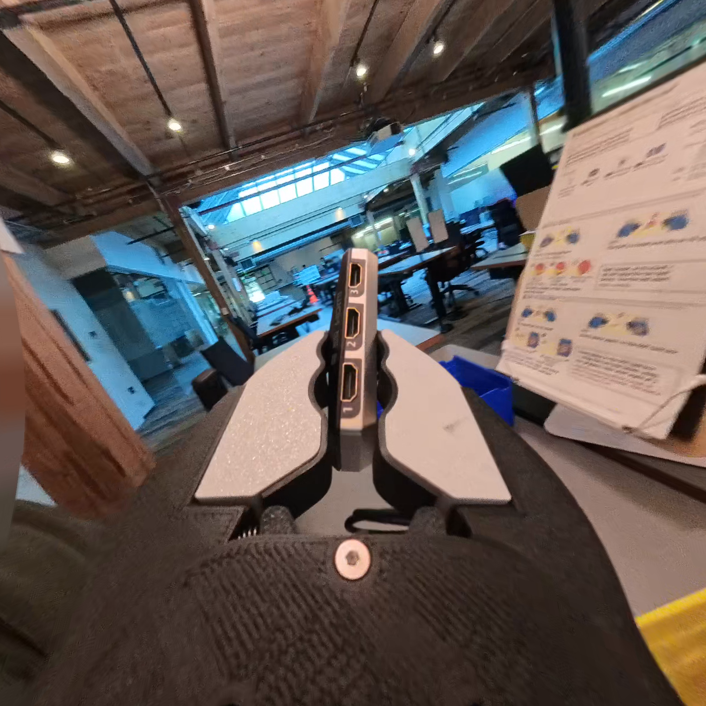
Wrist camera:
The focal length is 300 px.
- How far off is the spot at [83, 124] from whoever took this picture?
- 321.3 cm
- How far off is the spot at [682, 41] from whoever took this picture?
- 418.9 cm
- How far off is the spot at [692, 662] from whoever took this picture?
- 22.8 cm
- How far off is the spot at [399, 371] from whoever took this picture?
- 10.1 cm
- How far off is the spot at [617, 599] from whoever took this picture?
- 4.9 cm
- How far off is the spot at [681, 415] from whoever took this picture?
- 33.3 cm
